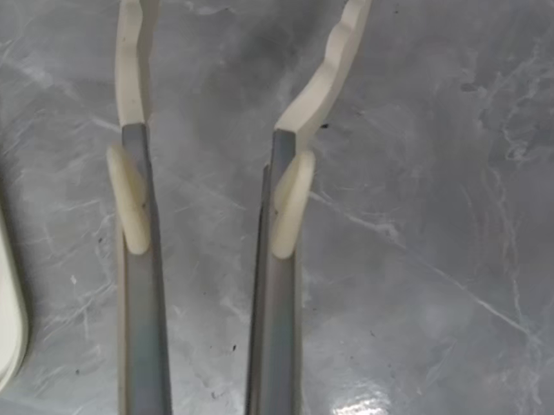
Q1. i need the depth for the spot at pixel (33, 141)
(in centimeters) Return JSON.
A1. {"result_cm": 20.9}

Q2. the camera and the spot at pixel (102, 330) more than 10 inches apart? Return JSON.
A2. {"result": false}

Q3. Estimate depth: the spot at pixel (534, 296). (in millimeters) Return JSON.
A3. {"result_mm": 220}

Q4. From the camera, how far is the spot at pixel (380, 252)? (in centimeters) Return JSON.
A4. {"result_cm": 21.7}

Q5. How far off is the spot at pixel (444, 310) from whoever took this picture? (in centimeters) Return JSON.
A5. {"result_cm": 21.7}

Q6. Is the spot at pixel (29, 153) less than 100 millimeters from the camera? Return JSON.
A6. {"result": false}

